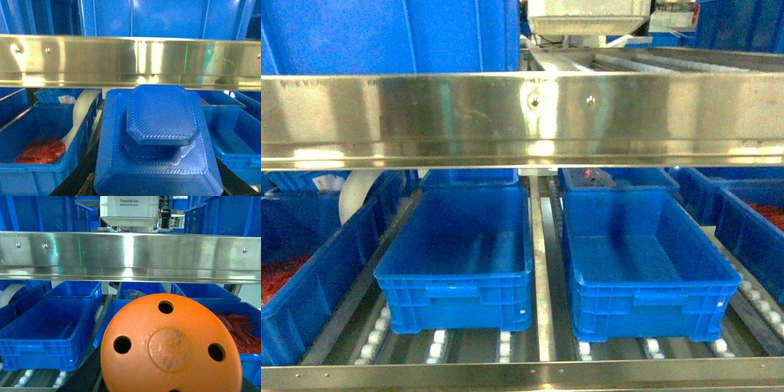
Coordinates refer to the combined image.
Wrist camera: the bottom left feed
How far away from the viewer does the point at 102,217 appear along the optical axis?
935 mm

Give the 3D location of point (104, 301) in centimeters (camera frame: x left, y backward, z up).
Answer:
(23.4, -135.1, -2.6)

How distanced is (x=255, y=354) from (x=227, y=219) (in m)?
0.487

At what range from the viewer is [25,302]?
1.074 m

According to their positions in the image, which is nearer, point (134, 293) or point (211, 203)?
point (211, 203)

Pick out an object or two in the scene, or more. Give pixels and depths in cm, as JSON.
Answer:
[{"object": "round orange holed cap", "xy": [171, 347], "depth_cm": 7.4}]

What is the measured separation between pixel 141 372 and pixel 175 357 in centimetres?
1.6

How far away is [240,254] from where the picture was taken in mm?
339

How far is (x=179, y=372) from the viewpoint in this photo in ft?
0.228

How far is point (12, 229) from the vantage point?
389 millimetres

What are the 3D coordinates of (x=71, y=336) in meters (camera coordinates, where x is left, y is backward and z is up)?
(0.242, -0.644, -0.152)

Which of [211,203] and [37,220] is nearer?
[37,220]

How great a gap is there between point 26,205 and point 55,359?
55.1cm

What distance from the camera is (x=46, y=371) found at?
0.709m

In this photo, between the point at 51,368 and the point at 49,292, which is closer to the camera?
the point at 51,368

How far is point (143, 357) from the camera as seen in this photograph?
0.073 m

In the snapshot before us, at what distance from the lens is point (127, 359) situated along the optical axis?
2.90 inches

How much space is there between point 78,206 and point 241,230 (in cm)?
79.9
